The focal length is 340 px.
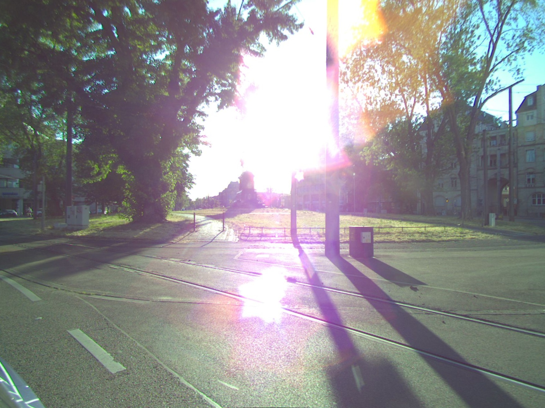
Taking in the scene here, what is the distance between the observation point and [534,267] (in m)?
7.99

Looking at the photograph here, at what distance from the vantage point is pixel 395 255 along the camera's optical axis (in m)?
10.7

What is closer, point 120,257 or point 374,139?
point 120,257

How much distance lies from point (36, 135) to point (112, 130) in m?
29.4

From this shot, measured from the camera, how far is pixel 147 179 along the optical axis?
20.0 meters

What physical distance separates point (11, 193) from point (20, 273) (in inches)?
3020

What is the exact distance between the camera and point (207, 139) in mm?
20962

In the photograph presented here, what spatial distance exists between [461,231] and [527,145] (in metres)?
61.5

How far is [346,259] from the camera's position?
9.67 metres

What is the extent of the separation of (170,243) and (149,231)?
2.95 metres

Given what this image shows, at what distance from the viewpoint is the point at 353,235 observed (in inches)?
383

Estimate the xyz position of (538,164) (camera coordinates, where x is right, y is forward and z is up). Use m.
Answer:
(50.20, 64.05, 7.24)

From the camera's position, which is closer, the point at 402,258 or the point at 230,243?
the point at 402,258

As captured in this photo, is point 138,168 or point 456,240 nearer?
point 456,240

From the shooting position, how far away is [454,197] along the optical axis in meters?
76.0

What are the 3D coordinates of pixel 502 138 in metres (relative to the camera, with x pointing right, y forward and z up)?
(48.37, 71.17, 13.43)

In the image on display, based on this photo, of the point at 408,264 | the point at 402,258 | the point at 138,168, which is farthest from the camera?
the point at 138,168

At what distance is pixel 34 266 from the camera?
891 centimetres

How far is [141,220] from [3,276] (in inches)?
505

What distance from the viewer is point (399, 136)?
36.8 meters

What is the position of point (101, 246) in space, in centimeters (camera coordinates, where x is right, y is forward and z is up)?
(-691, 1377, -168)

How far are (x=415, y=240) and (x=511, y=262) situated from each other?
685 cm

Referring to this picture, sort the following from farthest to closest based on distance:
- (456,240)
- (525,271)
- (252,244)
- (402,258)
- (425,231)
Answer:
(425,231) → (456,240) → (252,244) → (402,258) → (525,271)
